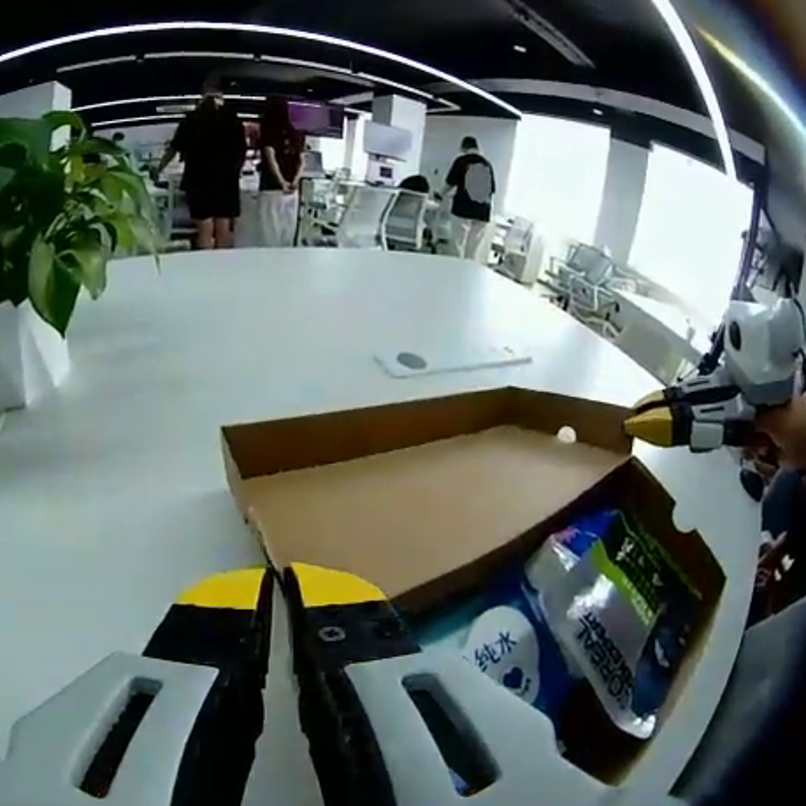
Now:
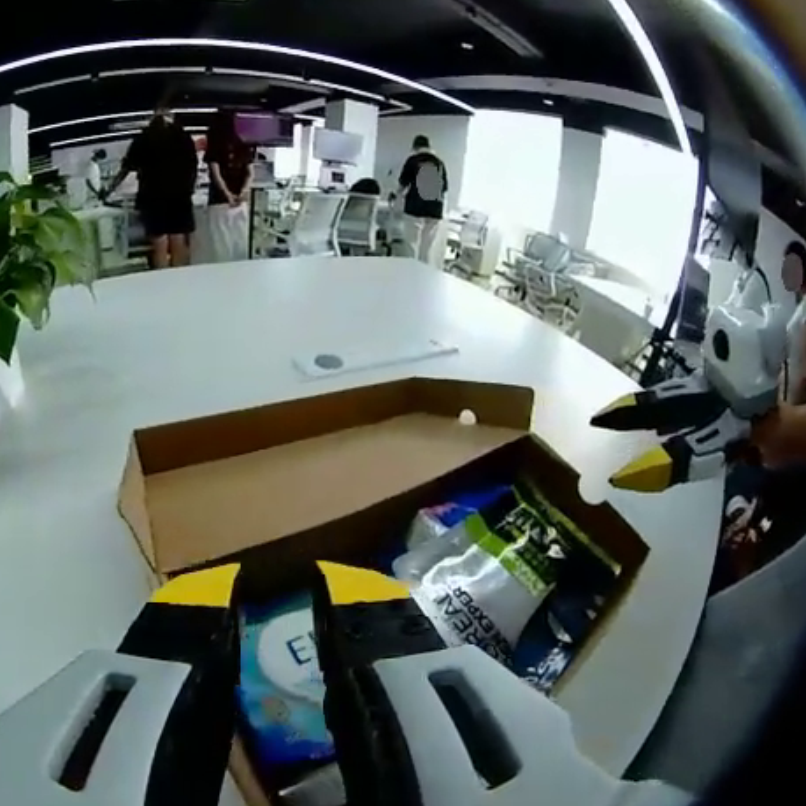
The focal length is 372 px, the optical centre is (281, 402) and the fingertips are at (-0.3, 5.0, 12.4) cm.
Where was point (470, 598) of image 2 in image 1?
[603, 629]
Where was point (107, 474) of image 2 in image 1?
[169, 471]
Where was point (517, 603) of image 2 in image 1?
[635, 632]
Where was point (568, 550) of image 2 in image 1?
[663, 577]
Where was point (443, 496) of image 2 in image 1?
[567, 520]
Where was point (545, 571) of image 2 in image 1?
[652, 599]
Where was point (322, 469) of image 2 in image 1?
[430, 483]
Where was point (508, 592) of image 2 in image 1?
[628, 622]
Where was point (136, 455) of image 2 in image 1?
[229, 455]
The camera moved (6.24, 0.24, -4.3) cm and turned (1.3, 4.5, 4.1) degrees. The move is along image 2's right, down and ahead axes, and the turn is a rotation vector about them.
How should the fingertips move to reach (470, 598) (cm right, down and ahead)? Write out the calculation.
Match in image 1: (603, 629)
Lens distortion: too large to triangulate
Depth by eye ≈ 15.9 cm
Right of the camera ≈ 10.1 cm
Down from the camera ≈ 10.4 cm
From the fingertips = (right, down, depth) - fingertips = (10.1, 10.4, 15.9) - (-0.3, 5.0, 12.4) = (10.4, 5.4, 3.5) cm
Would closing now pinch that exact spot? no
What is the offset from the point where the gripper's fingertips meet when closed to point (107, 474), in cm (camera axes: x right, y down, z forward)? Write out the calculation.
Match in image 1: (169, 471)
Lens distortion: too large to triangulate
Depth by eye ≈ 32.1 cm
Right of the camera ≈ -16.5 cm
Down from the camera ≈ 6.9 cm
From the fingertips = (right, down, depth) - fingertips = (-16.5, 6.9, 32.1) - (-0.3, 5.0, 12.4) = (-16.2, 1.9, 19.7) cm
Would closing now pinch that exact spot? no
